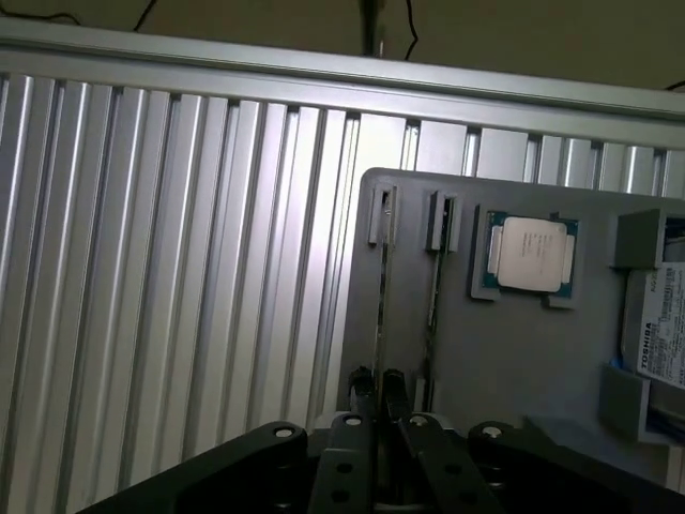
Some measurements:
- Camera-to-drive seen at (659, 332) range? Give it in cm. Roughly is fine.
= 22
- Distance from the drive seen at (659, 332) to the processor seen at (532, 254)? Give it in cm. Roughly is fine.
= 7
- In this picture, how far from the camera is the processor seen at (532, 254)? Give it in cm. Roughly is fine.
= 25
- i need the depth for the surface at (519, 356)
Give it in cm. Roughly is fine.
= 26
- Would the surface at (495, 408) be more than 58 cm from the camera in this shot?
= No.
